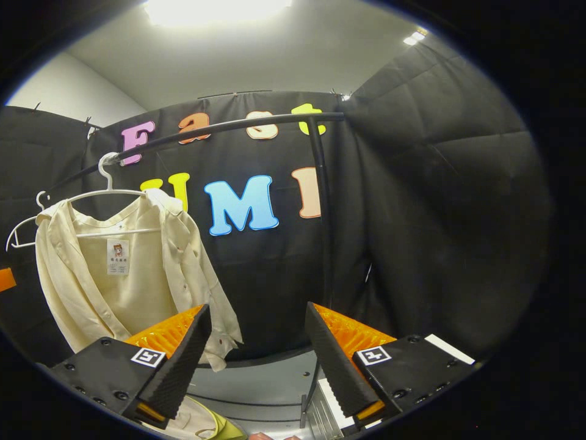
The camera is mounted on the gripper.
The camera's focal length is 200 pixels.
The z-distance from the camera to the surface at (348,254) is 108 cm.
Relative to the camera, the surface at (419,231) sits at a depth of 72 cm.
The camera is separated from the surface at (235,275) by 92 cm.
The distance from the camera to the surface at (220,337) is 34 cm.
